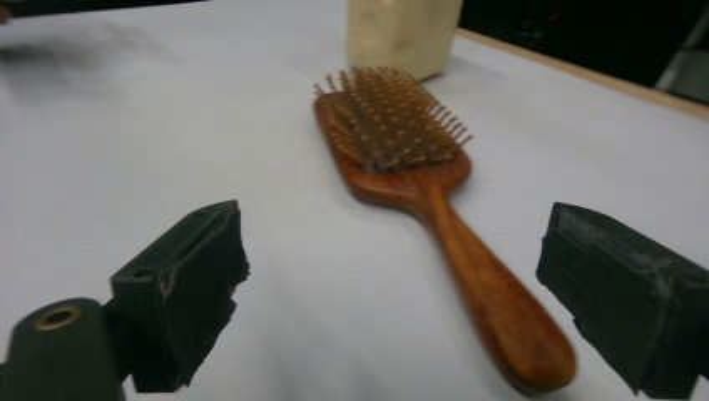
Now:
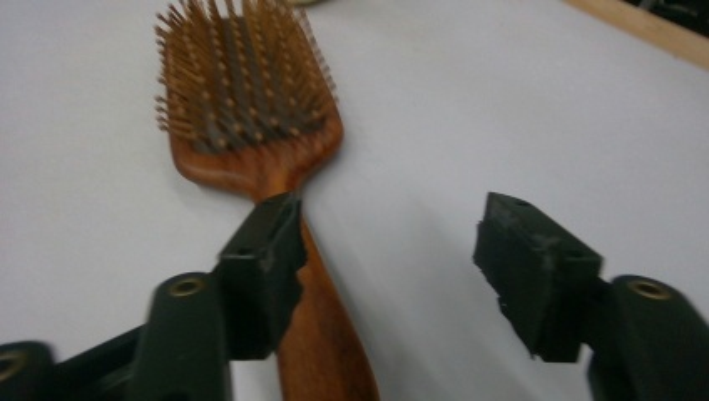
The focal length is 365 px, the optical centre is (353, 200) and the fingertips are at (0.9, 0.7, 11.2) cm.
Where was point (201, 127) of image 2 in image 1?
[368, 156]
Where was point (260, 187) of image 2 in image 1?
[422, 198]
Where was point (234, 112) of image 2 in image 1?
[392, 147]
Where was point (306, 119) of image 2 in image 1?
[446, 153]
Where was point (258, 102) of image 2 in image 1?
[407, 141]
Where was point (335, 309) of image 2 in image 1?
[514, 278]
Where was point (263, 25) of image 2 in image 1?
[397, 90]
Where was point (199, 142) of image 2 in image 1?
[368, 165]
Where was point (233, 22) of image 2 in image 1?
[375, 88]
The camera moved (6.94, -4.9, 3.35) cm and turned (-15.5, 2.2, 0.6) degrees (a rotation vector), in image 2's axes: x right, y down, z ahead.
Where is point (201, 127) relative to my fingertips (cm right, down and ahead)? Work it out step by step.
Match in image 1: (368, 156)
Lens distortion: small
Corrected for the turn = (368, 156) rotated by (15.5, -2.2, -0.6) degrees = (353, 50)
Disparity in x = 353 - 201 = 152 px
Pixels from centre = 353 - 353 = 0 px
Depth = (focal length * move right - pixels from centre * move ahead) / disparity = (365 * 6.94 - 0 * 3.35) / 152 = (2533.1 - 0) / 152 = 2533.1 / 152 = 16.7 cm
Right of the camera = (x - centre x) * depth / focal length = (201 - 353) * 16.7 / 365 = -7.0 cm
Down from the camera = (y - centre y) * depth / focal length = (127 - 200) * 16.7 / 365 = -3.3 cm
From the fingertips = (right, down, depth) - fingertips = (-7.0, -3.3, 16.7) - (0.9, 0.7, 11.2) = (-7.9, -4.0, 5.5) cm
Between the fingers? no
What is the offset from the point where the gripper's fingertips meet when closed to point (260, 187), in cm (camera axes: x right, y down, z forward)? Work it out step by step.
Match in image 1: (422, 198)
Lens distortion: small
Corrected for the turn = (422, 198) rotated by (15.5, -2.2, -0.6) degrees = (409, 96)
Disparity in x = 409 - 260 = 149 px
Pixels from centre = 409 - 353 = 56 px
Depth = (focal length * move right - pixels from centre * move ahead) / disparity = (365 * 6.94 - 56 * 3.35) / 149 = (2533.1 - 187.6) / 149 = 2345.5 / 149 = 15.7 cm
Right of the camera = (x - centre x) * depth / focal length = (260 - 353) * 15.7 / 365 = -4.0 cm
Down from the camera = (y - centre y) * depth / focal length = (187 - 200) * 15.7 / 365 = -0.6 cm
From the fingertips = (right, down, depth) - fingertips = (-4.0, -0.6, 15.7) - (0.9, 0.7, 11.2) = (-4.9, -1.3, 4.5) cm
Between the fingers? no
